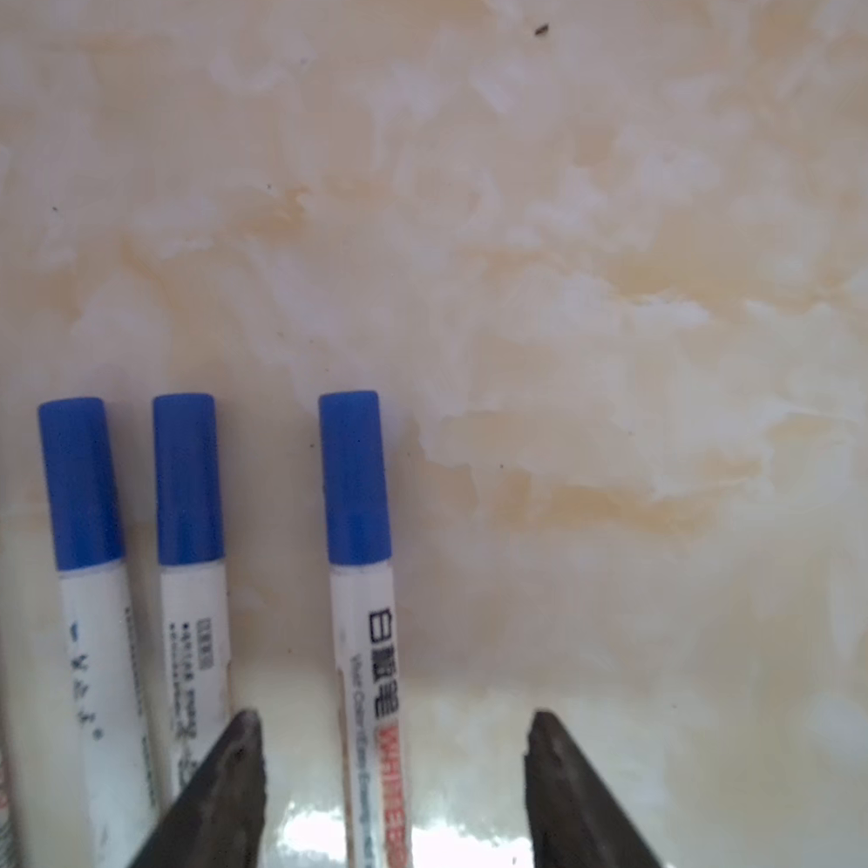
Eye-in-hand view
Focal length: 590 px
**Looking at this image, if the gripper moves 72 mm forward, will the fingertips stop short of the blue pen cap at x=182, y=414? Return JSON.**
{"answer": false}

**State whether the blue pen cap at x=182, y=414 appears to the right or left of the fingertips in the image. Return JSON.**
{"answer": "left"}

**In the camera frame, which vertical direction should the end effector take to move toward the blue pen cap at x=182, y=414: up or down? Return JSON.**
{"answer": "up"}

